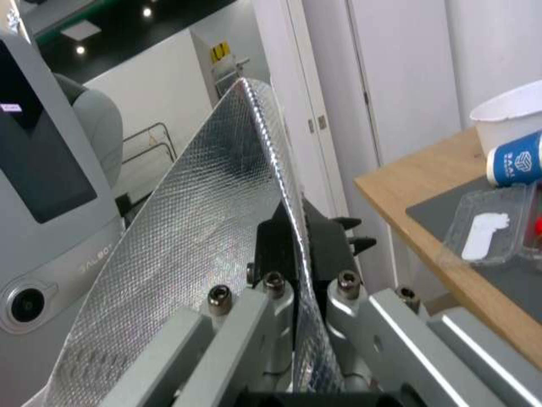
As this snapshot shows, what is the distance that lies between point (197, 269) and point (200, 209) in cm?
2.8

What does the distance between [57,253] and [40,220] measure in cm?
2.6

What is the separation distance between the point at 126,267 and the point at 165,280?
22 mm

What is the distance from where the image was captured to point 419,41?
1.157 meters

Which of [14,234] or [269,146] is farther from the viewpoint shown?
[14,234]

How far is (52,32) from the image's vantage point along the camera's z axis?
11.657 ft

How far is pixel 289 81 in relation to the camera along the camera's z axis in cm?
113.3

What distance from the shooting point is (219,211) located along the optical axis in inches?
6.66

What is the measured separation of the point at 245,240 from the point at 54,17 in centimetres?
453.2

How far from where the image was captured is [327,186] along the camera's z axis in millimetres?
1145

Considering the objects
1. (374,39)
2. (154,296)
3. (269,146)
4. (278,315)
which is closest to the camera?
(278,315)

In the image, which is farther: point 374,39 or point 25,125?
point 374,39

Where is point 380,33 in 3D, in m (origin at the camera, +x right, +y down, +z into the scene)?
(0.449, -0.538, 1.141)

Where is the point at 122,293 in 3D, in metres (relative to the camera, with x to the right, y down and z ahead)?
(-0.086, 0.038, 0.155)

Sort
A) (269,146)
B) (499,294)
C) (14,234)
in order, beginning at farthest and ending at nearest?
(499,294), (14,234), (269,146)

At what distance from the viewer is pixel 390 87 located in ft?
3.909

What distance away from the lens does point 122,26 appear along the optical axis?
4.477 metres

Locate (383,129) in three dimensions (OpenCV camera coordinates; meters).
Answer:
(0.493, -0.256, 1.230)

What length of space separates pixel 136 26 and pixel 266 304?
213.80 inches

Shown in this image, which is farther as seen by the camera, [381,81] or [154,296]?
[381,81]

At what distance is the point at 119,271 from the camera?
0.507 feet

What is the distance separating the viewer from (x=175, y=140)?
3043mm

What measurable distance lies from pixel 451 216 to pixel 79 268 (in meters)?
0.622
